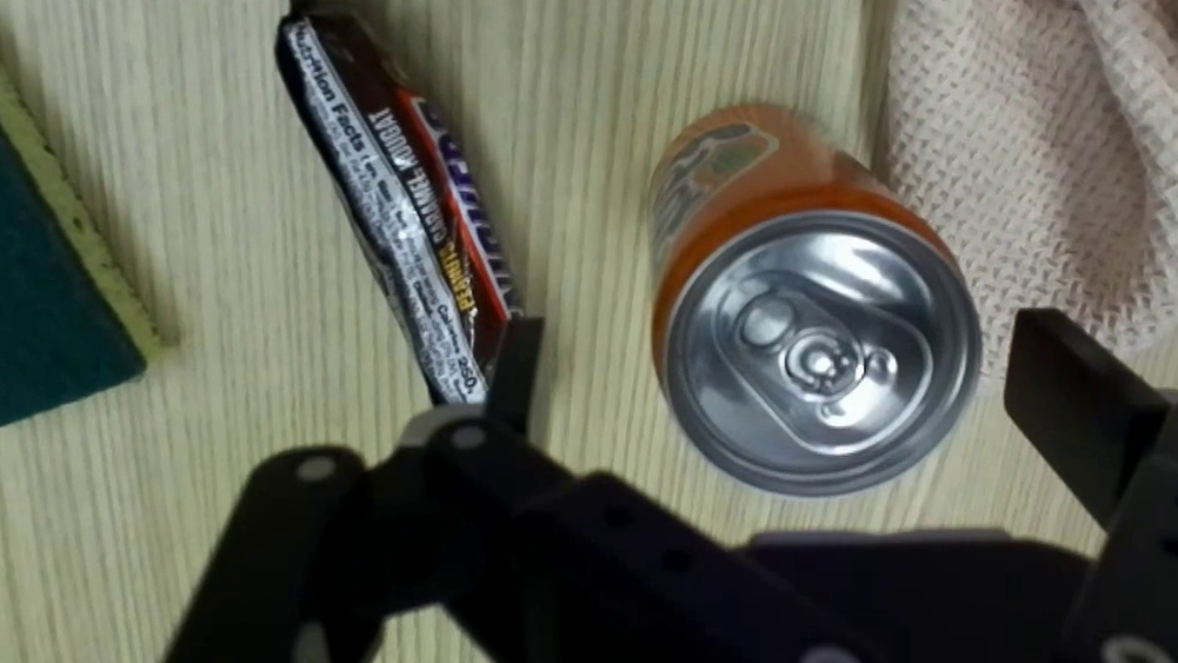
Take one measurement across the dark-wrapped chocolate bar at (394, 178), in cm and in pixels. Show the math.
Physical size: about 3.2 cm
Endpoints: (345, 202), (457, 148)
Size in pixels = sqrt((457 - 345)^2 + (202 - 148)^2) = 124 px
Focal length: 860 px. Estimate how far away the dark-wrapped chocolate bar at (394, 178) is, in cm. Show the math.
Distance = focal length * physical size / size in pixels = 860 * 3.2 / 124 = 22.2 cm
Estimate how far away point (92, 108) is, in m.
0.24
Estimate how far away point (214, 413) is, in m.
0.27
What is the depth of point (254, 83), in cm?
23.6
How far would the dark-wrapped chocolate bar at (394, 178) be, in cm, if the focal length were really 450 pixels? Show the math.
Distance = focal length * physical size / size in pixels = 450 * 3.2 / 124 = 11.6 cm
